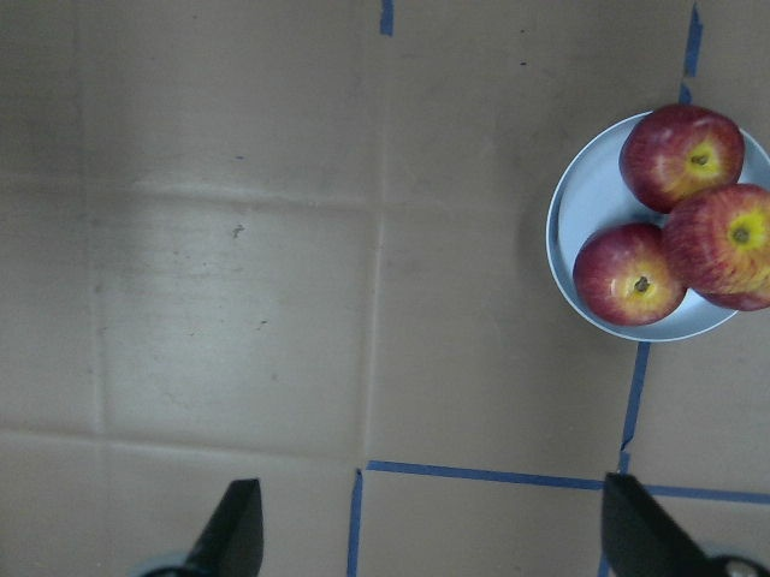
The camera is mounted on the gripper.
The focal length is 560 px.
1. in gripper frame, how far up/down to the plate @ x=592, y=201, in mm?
101 up
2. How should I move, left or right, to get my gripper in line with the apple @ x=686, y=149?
right
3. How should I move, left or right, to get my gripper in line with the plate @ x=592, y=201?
right
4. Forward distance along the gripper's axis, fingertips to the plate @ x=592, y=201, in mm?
296
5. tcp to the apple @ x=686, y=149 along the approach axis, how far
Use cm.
22.3
